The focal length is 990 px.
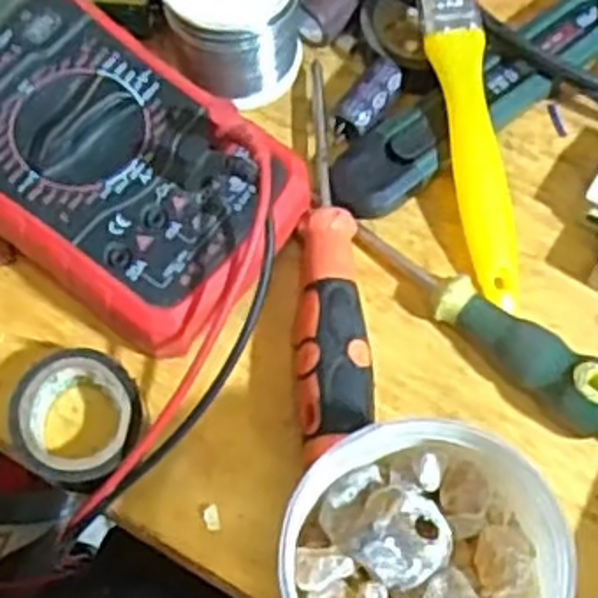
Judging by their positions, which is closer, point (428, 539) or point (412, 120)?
point (428, 539)

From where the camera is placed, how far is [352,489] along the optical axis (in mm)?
316

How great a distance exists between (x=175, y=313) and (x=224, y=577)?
9.1 cm

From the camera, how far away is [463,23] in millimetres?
379

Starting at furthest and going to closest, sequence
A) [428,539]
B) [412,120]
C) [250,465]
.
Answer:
[412,120] → [250,465] → [428,539]

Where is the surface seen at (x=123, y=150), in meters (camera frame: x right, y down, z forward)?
(-0.062, -0.052, 0.354)

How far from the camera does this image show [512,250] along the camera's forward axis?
1.212 feet

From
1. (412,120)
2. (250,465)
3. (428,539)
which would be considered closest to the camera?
(428,539)

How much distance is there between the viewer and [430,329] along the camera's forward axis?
1.203 feet

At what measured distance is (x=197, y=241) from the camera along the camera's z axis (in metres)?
0.34

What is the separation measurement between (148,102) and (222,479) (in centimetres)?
13.7

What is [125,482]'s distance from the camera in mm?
333

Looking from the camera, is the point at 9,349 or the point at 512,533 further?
the point at 9,349

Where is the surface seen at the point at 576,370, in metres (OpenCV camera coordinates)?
(0.094, 0.024, 0.332)

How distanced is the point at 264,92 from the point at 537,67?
0.362 feet

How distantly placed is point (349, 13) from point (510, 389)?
169 millimetres

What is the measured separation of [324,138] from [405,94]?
37 millimetres

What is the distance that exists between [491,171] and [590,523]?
13.4cm

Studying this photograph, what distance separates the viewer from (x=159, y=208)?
0.35m

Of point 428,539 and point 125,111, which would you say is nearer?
point 428,539

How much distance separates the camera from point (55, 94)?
0.36 m

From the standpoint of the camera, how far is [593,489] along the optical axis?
0.34m

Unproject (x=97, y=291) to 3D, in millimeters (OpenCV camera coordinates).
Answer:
(-68, -2, 338)
